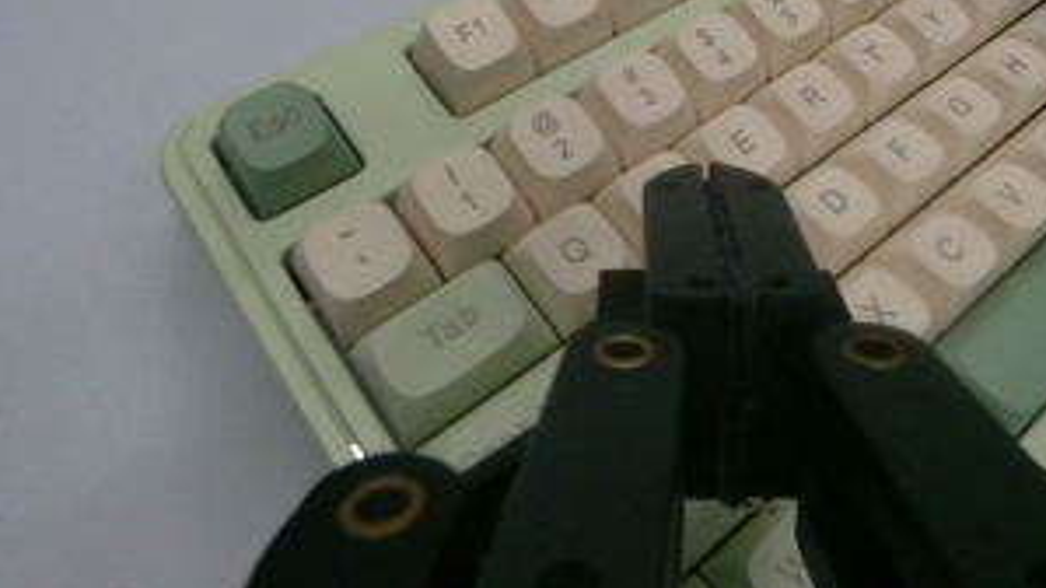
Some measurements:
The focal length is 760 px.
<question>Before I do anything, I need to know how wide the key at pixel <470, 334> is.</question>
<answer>roughly 0.7 inches</answer>
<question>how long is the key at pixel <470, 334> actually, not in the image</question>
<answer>I'd put the key at pixel <470, 334> at 1.0 inches.</answer>
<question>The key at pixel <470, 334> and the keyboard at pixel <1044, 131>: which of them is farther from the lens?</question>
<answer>The keyboard lies farther out.</answer>
